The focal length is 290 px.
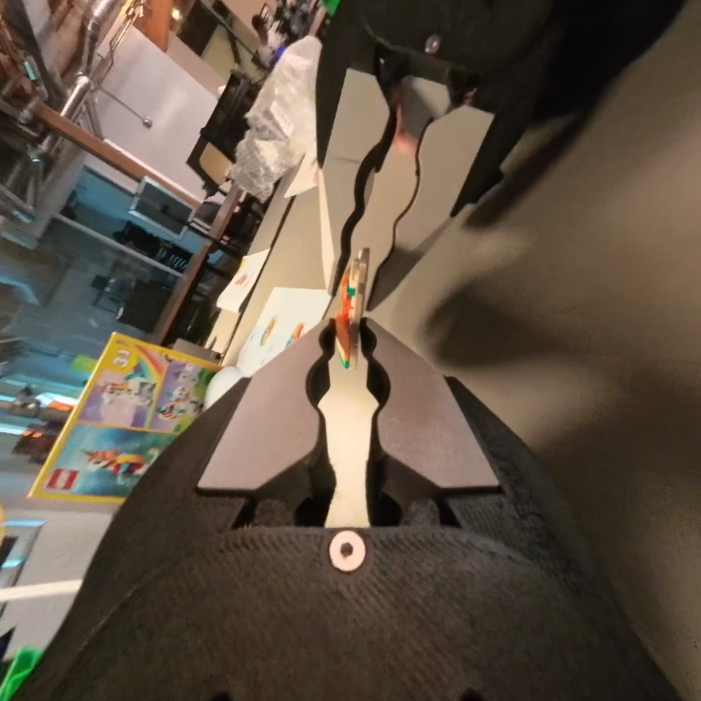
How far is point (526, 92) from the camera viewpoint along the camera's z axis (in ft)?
0.387

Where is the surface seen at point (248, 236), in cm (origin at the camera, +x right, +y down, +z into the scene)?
(-132.1, -148.6, 381.9)

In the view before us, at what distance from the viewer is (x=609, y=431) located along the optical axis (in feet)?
0.329

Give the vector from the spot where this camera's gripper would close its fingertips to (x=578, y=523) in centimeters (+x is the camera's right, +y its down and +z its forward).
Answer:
(7.5, 7.2, -5.5)

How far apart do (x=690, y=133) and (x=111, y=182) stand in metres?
6.920

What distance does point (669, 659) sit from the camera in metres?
0.075

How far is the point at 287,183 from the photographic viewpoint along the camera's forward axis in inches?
24.67

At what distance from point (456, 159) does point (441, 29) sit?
0.045 metres

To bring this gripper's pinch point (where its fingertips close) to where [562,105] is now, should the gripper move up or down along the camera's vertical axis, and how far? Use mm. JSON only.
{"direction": "up", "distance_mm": 123}

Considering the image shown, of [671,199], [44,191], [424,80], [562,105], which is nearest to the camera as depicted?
[671,199]

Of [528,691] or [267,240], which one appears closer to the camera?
[528,691]

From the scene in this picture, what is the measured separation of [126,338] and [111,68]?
24.277ft

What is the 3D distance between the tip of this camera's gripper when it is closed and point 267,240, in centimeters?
48.5

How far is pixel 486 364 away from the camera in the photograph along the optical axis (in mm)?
142

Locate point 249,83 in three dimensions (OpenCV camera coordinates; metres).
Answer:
(-0.602, -1.601, 1.760)

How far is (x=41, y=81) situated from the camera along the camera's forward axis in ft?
10.556

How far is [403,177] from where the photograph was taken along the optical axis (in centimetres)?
27.0

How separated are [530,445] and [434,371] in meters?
0.055

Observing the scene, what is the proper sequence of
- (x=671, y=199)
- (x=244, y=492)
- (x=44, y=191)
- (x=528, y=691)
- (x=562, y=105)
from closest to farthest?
1. (x=528, y=691)
2. (x=244, y=492)
3. (x=671, y=199)
4. (x=562, y=105)
5. (x=44, y=191)

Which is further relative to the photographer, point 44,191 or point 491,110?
point 44,191

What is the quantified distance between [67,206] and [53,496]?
6.593m

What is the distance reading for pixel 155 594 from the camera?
4.5 cm

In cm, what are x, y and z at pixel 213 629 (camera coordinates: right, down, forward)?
(-1.9, 4.0, 4.2)

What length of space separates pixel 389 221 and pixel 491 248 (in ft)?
0.387

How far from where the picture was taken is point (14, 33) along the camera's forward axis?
2912 millimetres

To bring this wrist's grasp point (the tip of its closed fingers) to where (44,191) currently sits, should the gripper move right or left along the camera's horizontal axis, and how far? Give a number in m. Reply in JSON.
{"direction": "left", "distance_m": 4.472}

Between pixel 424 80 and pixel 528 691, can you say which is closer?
pixel 528 691
